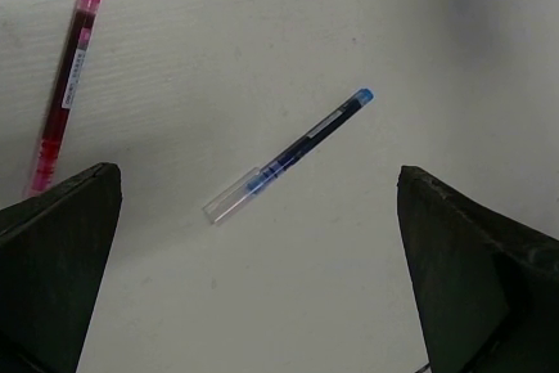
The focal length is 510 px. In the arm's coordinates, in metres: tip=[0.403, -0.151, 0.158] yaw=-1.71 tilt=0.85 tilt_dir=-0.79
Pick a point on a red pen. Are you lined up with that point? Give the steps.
Red pen: at (88, 1)
Going straight down, the gripper lands at: (112, 95)
Error right in the image ~ -0.010 m
Error up in the image ~ 0.049 m
Image right, in the arm's axes = (cos(yaw), sin(yaw)) = (cos(-1.71), sin(-1.71)) = (-0.139, -0.990)
Image up, in the arm's axes = (-sin(yaw), cos(yaw)) = (0.990, -0.139)
Move = error right * image right + error up * image up = -0.010 * (-0.139, -0.990) + 0.049 * (0.990, -0.139) = (0.050, 0.003) m
New position = tip + move = (0.403, -0.151) + (0.050, 0.003) = (0.453, -0.148) m
Distance to move = sqrt(0.050**2 + 0.003**2) = 0.050 m
Lined up (within 0.02 m)? 0.050 >= 0.02, so no
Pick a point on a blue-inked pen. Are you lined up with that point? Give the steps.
Blue-inked pen: at (256, 179)
Going straight down, the gripper lands at: (112, 95)
Error right in the image ~ 0.087 m
Error up in the image ~ -0.065 m
Image right, in the arm's axes = (cos(yaw), sin(yaw)) = (cos(-1.71), sin(-1.71)) = (-0.139, -0.990)
Image up, in the arm's axes = (-sin(yaw), cos(yaw)) = (0.990, -0.139)
Move = error right * image right + error up * image up = 0.087 * (-0.139, -0.990) + (-0.065) * (0.990, -0.139) = (-0.076, -0.077) m
New position = tip + move = (0.403, -0.151) + (-0.076, -0.077) = (0.327, -0.228) m
Distance to move = sqrt((-0.076)**2 + (-0.077)**2) = 0.108 m
Lined up (within 0.02 m)? 0.108 >= 0.02, so no
